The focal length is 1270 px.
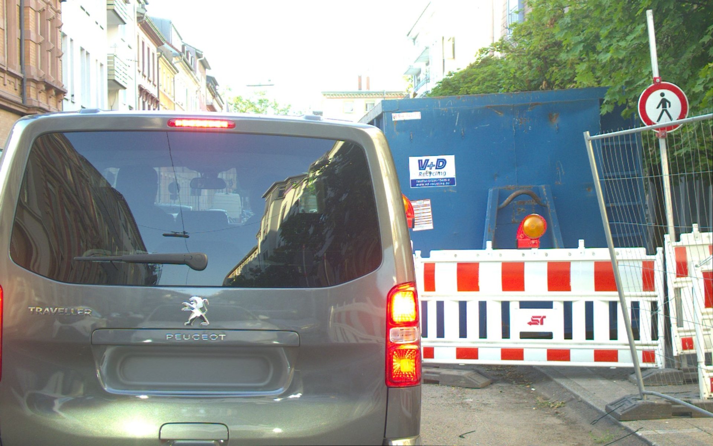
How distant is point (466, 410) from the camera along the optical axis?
986 centimetres

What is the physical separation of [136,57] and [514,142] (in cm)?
4583

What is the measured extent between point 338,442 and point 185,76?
76436mm

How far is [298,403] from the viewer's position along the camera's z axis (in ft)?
15.8

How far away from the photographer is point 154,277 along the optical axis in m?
4.82

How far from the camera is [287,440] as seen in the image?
480 cm

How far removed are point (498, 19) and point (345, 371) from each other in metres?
57.7

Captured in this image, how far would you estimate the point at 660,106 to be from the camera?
409 inches

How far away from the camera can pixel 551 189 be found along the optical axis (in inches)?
489

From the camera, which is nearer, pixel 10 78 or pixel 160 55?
pixel 10 78

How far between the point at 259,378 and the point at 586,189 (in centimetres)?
805

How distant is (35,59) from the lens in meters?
33.8

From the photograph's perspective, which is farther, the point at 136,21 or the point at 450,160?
the point at 136,21

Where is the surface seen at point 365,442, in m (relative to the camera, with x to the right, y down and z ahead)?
(0.04, 0.85, 4.83)

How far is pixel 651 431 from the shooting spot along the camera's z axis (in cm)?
845

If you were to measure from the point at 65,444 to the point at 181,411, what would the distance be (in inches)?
17.2

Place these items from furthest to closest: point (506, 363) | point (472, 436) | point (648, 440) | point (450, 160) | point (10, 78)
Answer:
point (10, 78)
point (450, 160)
point (506, 363)
point (472, 436)
point (648, 440)

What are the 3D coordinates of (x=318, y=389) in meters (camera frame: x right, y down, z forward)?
(-0.13, 0.64, 4.83)

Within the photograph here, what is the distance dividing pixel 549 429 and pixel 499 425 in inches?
14.0

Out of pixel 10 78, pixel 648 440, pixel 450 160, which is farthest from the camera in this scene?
pixel 10 78

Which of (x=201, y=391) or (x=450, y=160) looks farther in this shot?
(x=450, y=160)

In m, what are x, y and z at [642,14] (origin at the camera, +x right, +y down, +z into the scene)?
(2.65, -1.86, 11.69)

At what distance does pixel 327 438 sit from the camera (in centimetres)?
485
